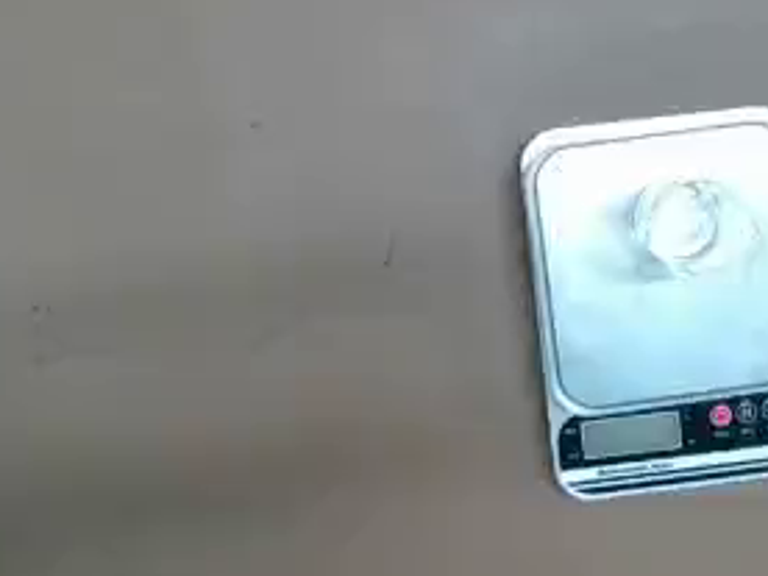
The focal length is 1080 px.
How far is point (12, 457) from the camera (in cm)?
59.2
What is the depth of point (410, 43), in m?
0.58
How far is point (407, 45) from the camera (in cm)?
57.6
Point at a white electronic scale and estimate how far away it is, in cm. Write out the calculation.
Position in the image: (588, 326)
Opposite edges: (652, 117), (694, 487)
Size in pixels = √((694 - 652)² + (487 - 117)²) = 372 px
Physical size ≈ 20.6 cm
Distance from the camera = focal length × physical size / size in pixels = 1080 × 20.6 / 372 = 59.8 cm
